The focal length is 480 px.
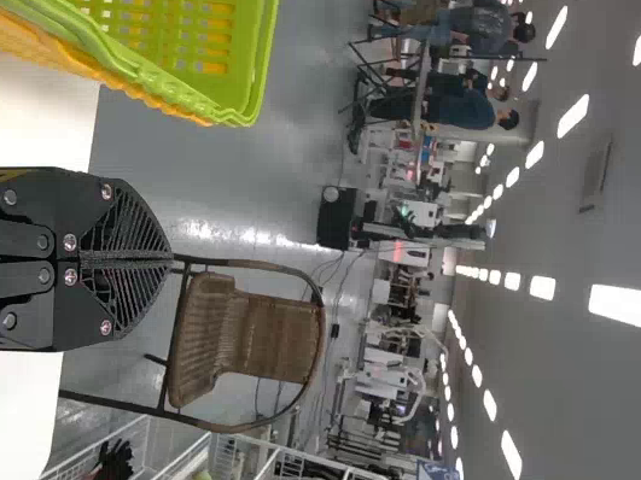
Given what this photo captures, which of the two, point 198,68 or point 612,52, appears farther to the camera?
point 612,52

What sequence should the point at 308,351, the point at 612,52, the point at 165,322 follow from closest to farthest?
the point at 308,351, the point at 165,322, the point at 612,52

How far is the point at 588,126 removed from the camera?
18.957 ft

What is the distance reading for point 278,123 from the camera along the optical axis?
3088 millimetres

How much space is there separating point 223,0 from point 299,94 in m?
3.130

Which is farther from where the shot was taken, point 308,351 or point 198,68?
point 308,351

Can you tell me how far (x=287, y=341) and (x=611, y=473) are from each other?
331.5 cm

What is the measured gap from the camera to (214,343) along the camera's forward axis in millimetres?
1663

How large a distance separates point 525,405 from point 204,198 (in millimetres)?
5662

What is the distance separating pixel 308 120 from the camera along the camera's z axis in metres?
3.702

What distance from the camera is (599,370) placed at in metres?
4.198

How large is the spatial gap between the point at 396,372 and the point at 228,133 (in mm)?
6939

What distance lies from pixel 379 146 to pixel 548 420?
13.521 ft

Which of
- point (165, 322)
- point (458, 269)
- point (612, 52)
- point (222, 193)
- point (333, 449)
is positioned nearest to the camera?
point (165, 322)

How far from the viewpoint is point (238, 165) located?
2.575m

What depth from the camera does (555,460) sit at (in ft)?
15.810

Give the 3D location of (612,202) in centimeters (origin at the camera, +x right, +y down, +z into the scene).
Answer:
(282.8, -36.8, 464.1)

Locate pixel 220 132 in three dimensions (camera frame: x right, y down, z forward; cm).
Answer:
(-48.5, -52.3, 231.2)

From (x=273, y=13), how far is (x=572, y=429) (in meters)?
5.233

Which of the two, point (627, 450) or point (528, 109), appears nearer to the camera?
point (627, 450)

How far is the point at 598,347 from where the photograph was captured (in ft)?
14.179

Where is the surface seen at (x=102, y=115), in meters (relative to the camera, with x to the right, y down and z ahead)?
(-0.700, -0.401, 1.518)

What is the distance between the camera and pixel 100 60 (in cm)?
23.6
